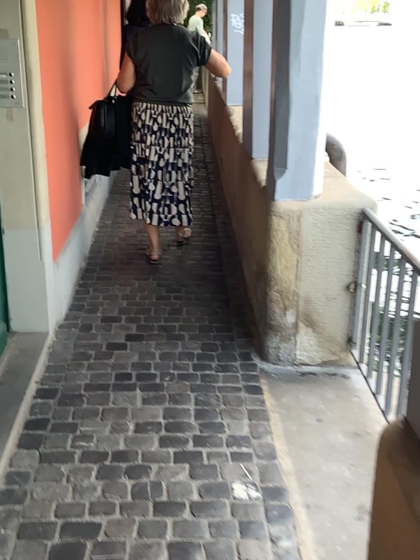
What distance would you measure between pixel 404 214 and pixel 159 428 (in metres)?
1.19

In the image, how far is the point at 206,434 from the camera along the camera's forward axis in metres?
2.54

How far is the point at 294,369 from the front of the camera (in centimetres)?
300

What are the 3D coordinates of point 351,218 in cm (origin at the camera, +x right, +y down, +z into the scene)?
(59, -26, 281)

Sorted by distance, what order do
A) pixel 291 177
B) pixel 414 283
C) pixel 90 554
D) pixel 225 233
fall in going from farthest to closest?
1. pixel 225 233
2. pixel 291 177
3. pixel 414 283
4. pixel 90 554

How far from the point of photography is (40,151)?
9.74 feet

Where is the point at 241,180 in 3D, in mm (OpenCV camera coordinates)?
(193, -615, 4106)

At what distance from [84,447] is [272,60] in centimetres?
164

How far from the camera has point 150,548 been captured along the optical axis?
6.57 ft

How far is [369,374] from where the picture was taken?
8.77ft

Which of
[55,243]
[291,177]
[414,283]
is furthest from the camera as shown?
[55,243]

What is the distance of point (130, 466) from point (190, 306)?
4.36 feet

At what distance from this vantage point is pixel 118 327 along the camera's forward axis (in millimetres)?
3290

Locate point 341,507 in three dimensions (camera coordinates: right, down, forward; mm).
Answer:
(419, 722, 2212)

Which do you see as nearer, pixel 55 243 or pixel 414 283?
pixel 414 283

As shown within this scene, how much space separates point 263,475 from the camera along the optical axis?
2339 millimetres

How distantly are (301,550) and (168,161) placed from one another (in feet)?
8.11

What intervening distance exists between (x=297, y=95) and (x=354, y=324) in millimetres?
980

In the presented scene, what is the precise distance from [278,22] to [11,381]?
5.90 ft

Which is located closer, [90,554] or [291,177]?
[90,554]

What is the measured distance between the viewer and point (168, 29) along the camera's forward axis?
12.1 ft

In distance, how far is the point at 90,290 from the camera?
12.1ft
